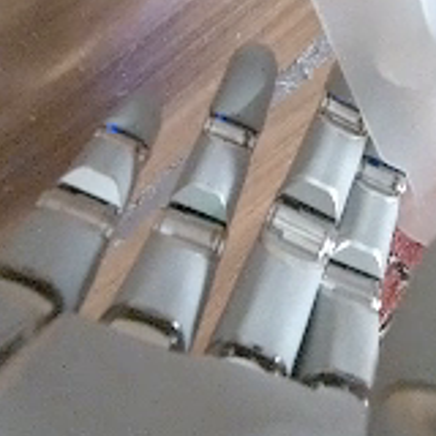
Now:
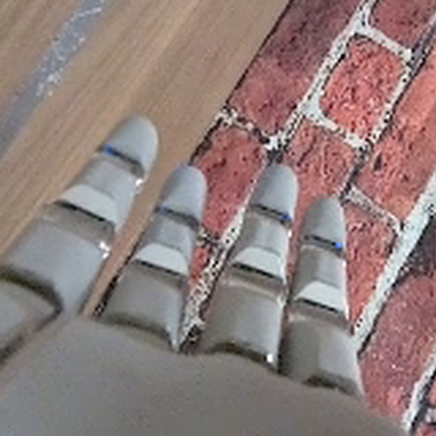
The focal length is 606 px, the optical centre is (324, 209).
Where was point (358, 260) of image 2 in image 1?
out of view
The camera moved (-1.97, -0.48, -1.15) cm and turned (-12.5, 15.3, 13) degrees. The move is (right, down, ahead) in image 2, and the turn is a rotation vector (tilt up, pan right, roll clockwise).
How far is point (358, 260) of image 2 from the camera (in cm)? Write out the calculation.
Same point in image 1: out of view, so can't triangulate
Estimated depth ≈ 53.3 cm
